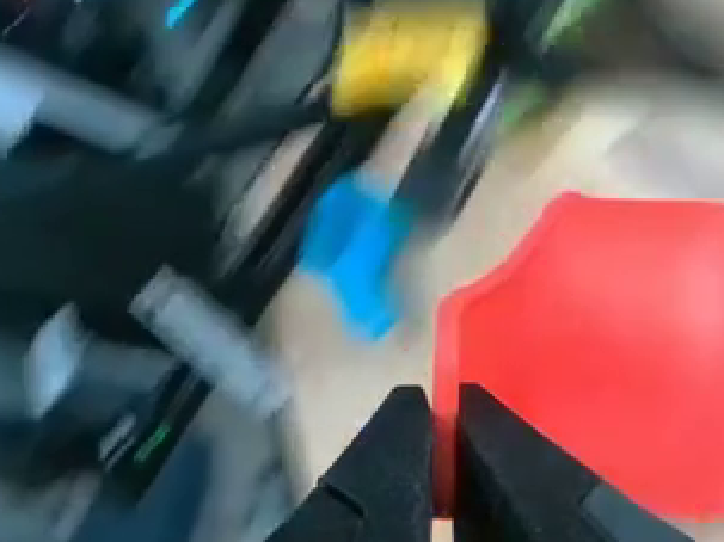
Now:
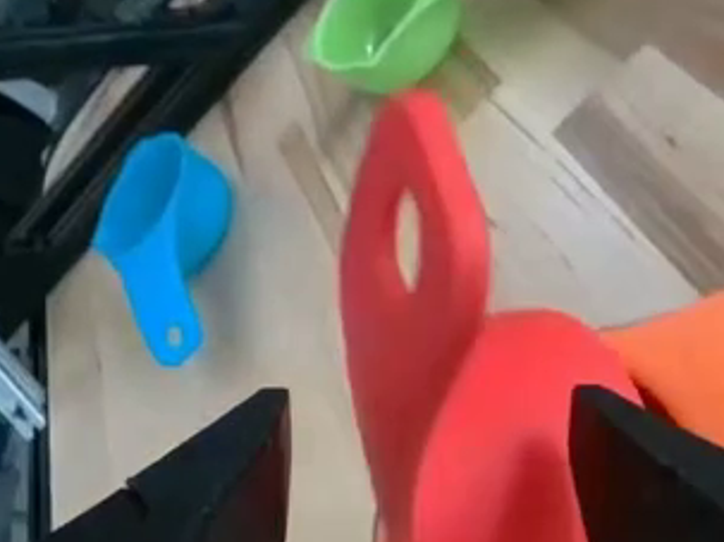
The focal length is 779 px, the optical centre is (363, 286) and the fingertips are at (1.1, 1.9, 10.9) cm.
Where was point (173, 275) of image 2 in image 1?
[365, 277]
